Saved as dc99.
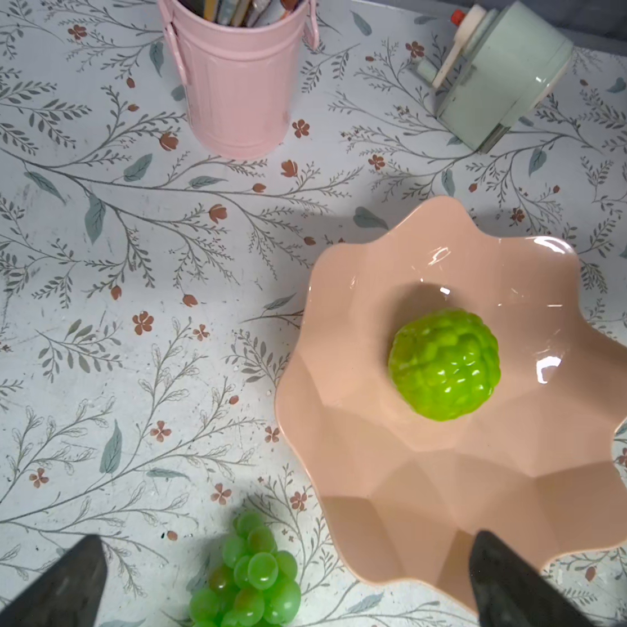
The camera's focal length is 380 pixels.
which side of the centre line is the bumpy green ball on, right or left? Right.
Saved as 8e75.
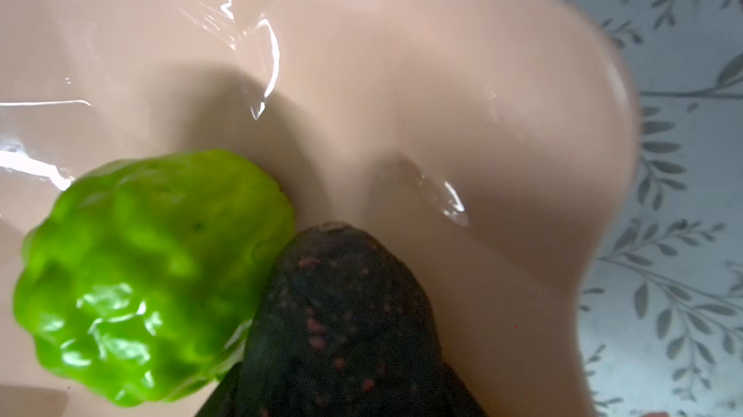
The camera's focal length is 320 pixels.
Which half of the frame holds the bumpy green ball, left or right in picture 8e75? Left.
